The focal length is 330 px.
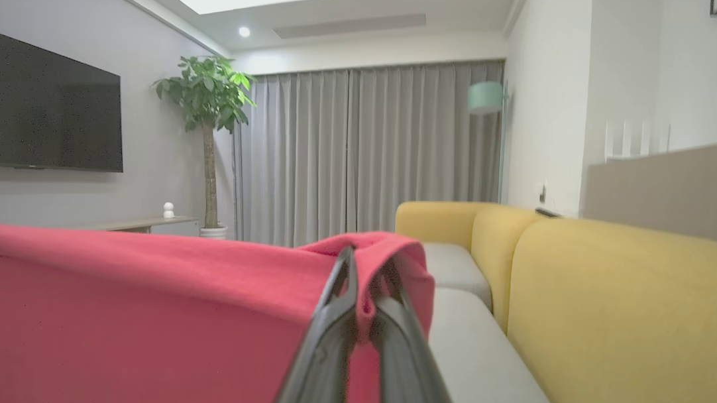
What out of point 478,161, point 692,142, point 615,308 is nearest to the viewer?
point 615,308

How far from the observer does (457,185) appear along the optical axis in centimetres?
335.8

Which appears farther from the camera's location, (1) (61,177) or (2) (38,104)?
(1) (61,177)

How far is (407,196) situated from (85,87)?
8.984 feet

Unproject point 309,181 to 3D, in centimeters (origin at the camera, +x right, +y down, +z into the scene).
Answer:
(-54.6, -22.2, 370.1)

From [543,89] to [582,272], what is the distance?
169.9 cm

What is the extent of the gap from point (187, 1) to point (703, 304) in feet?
11.531

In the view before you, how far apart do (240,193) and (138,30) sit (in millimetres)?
1792

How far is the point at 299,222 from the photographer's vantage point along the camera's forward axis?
373.5 cm

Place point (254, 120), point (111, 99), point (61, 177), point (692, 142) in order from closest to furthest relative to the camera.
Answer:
1. point (692, 142)
2. point (61, 177)
3. point (111, 99)
4. point (254, 120)

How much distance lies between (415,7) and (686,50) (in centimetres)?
221.4

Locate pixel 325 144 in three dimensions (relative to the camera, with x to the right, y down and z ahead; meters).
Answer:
(-0.368, -0.625, 3.660)

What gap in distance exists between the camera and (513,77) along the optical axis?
2.886m

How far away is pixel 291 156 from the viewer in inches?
147.43

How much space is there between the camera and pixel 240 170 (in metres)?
3.884

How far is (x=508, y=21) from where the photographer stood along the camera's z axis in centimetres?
296.8

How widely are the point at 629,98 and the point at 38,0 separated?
318.2cm

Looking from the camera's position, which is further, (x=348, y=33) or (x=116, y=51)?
(x=348, y=33)

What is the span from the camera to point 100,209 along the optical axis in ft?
7.602

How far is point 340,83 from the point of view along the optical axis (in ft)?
11.852

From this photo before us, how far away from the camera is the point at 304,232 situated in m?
3.721

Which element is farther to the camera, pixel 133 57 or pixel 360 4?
pixel 360 4

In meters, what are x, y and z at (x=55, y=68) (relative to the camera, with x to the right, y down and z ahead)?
(-1.828, -0.806, 1.977)
